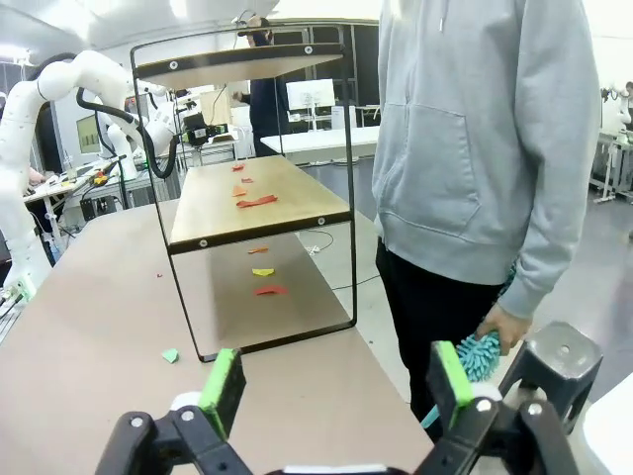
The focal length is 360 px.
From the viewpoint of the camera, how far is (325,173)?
332.0cm

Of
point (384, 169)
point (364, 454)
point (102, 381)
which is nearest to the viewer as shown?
point (364, 454)

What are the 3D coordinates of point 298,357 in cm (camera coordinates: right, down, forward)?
(-2.1, 13.4, 41.4)

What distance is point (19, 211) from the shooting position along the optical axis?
728 millimetres

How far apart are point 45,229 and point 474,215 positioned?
2.911 m

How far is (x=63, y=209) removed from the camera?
2.217 meters

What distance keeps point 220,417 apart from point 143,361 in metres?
0.378

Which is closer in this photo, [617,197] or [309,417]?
[309,417]

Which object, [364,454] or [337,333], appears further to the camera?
[337,333]

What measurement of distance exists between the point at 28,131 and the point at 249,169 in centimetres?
70.2

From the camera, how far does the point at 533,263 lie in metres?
0.454

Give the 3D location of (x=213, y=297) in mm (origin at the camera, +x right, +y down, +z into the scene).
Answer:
(-164, 82, 552)

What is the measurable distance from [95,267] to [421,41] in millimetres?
775

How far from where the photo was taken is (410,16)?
0.501 metres

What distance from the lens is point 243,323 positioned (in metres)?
0.486

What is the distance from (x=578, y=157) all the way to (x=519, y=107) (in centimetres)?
10.6

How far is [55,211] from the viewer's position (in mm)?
2183

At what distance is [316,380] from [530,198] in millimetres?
408

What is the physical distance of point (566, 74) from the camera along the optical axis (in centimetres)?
33.6

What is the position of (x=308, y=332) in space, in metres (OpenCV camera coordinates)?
(-0.010, 0.111, 0.447)

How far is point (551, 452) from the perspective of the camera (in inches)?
2.67

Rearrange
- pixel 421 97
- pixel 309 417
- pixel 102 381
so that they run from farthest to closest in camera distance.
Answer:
pixel 421 97 > pixel 102 381 > pixel 309 417

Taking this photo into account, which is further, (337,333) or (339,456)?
(337,333)
